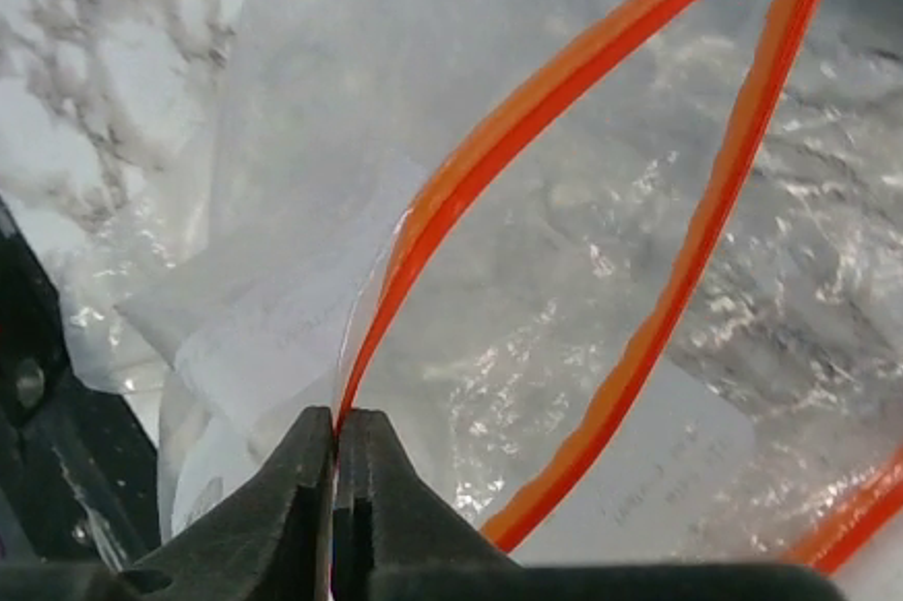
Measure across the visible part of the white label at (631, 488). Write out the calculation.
Physical size ≈ 3.8 cm
Endpoints: (598, 463), (688, 532)
Size in pixels = sqrt((688 - 598)^2 + (532 - 463)^2) = 113 px
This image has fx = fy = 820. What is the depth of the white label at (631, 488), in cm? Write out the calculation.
Depth = focal length * physical size / size in pixels = 820 * 3.8 / 113 = 27.6 cm
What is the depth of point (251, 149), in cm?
41.2
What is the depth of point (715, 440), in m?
0.276
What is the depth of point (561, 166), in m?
0.314
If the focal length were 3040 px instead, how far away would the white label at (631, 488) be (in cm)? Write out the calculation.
Depth = focal length * physical size / size in pixels = 3040 * 3.8 / 113 = 102.2 cm
